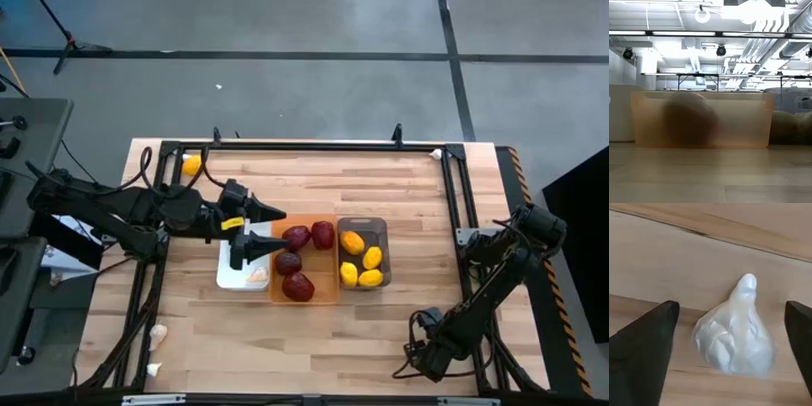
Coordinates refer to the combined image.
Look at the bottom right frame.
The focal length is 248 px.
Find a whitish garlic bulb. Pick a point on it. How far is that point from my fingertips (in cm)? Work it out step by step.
Where the fingertips would meet: pixel (736, 312), depth ≈ 10.9 cm
Whitish garlic bulb: pixel (734, 334), depth ≈ 8.6 cm
Ahead = object depth − fingertip depth = 8.6 − 10.9 = -2.3 cm
Right of the fingertips ≈ -0.3 cm
Down from the fingertips ≈ 0.4 cm
Total distance = √(ahead² + right² + down²) = √((-2.3)² + (-0.3)² + 0.4²) = 2.4 cm
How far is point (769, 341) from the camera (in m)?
0.088
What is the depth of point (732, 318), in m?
0.089
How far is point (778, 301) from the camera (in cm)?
10.8
